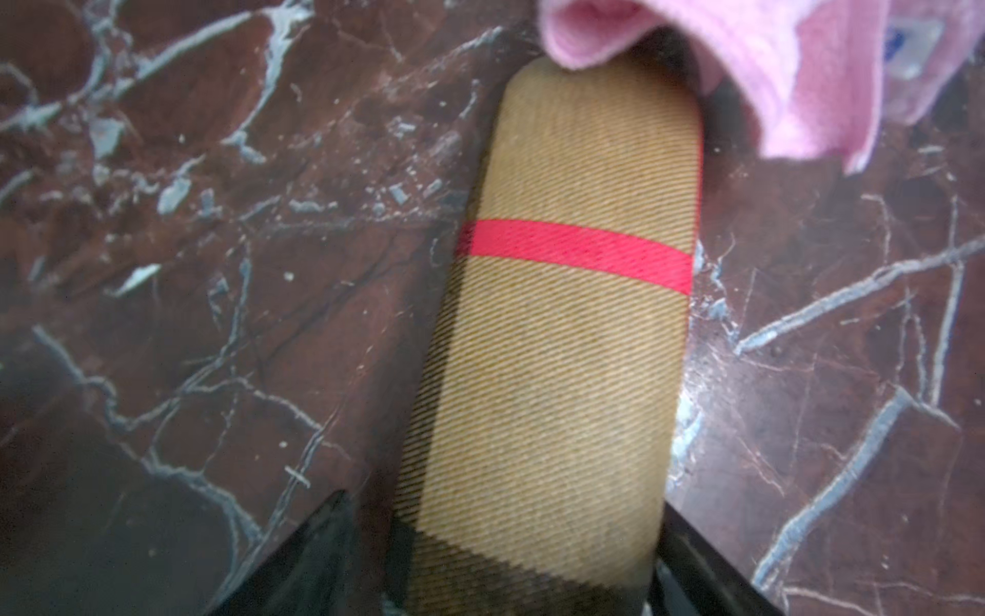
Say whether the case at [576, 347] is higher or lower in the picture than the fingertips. Higher
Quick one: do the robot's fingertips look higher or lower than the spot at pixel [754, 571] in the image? Higher
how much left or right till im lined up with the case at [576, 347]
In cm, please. Right: 2.0 cm
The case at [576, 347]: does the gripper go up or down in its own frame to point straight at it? Up
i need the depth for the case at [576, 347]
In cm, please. 8.0 cm
